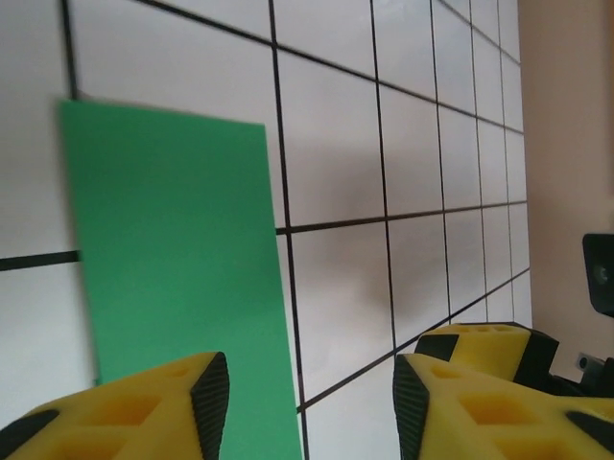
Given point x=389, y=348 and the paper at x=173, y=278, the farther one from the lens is point x=389, y=348.
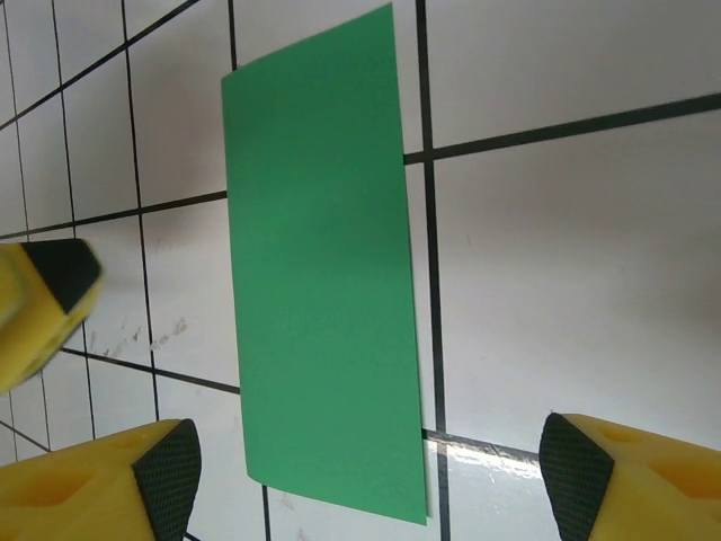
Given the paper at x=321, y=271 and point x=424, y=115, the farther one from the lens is the paper at x=321, y=271.
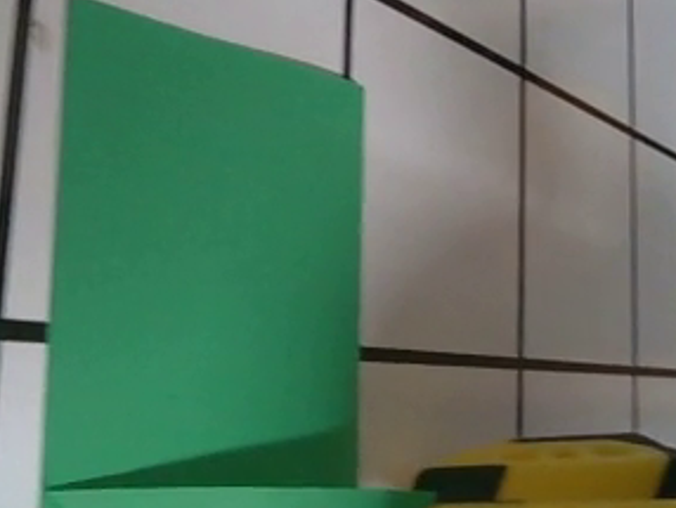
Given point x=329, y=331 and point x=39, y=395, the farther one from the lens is point x=329, y=331.
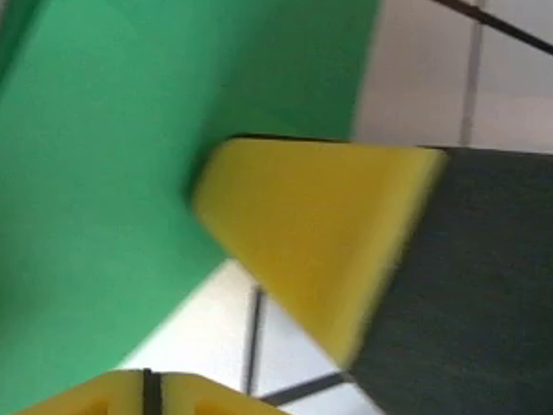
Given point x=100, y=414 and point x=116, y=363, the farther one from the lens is point x=116, y=363.
